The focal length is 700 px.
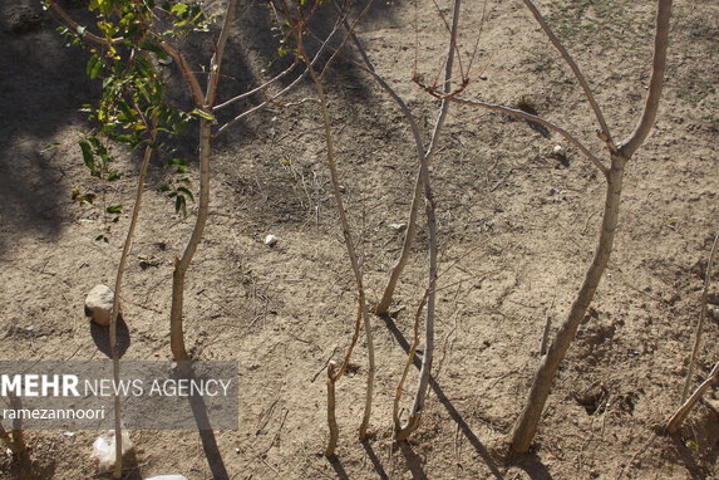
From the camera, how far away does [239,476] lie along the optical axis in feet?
9.20

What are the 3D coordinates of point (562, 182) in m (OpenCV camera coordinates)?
(1.23, -0.34, 4.26)

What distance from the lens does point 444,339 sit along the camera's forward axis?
339cm

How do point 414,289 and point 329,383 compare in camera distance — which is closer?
point 329,383

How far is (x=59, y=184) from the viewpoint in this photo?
13.4 feet

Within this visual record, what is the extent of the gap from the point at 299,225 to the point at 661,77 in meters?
2.23

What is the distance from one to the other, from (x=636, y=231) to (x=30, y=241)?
3.34 metres

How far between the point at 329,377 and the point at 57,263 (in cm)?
186

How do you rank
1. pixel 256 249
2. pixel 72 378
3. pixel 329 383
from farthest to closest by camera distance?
pixel 256 249, pixel 72 378, pixel 329 383

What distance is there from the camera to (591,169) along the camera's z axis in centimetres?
436

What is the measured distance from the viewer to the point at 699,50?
5229 millimetres

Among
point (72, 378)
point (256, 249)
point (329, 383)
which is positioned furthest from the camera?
point (256, 249)

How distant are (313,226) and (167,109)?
1895 mm

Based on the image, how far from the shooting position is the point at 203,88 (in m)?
5.61

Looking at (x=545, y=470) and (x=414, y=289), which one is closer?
(x=545, y=470)

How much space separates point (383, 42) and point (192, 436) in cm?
342

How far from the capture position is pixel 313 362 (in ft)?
10.7

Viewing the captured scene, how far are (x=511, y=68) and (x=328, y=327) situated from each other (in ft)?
8.65

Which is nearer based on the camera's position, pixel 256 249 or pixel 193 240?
pixel 193 240

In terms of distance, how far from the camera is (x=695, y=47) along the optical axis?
526 cm

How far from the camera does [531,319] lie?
3496 mm

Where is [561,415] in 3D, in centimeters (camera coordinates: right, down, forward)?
(90, 78, 312)

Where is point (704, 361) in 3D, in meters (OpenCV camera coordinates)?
(1.69, 0.59, 3.46)
